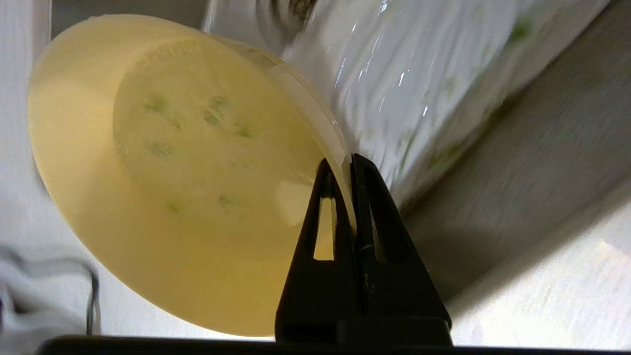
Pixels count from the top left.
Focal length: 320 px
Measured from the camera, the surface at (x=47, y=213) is 13 inches away.
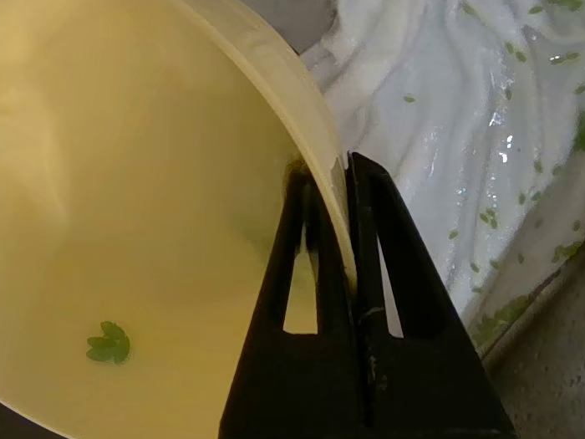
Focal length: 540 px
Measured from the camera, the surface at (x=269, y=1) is 16 inches away.
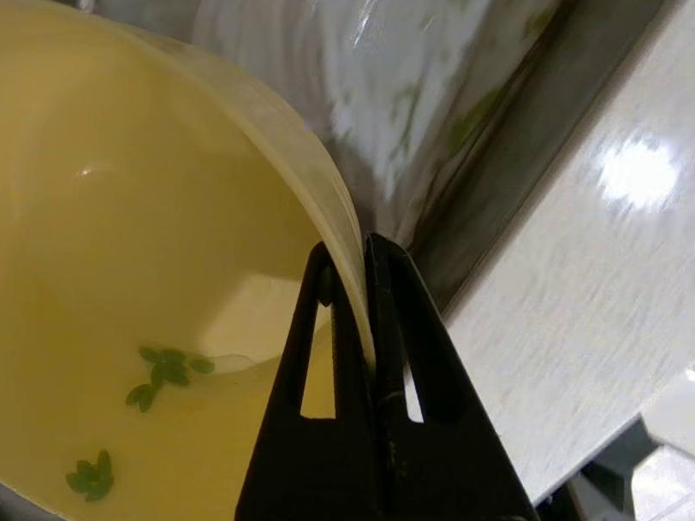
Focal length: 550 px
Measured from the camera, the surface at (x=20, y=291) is 7 inches away.
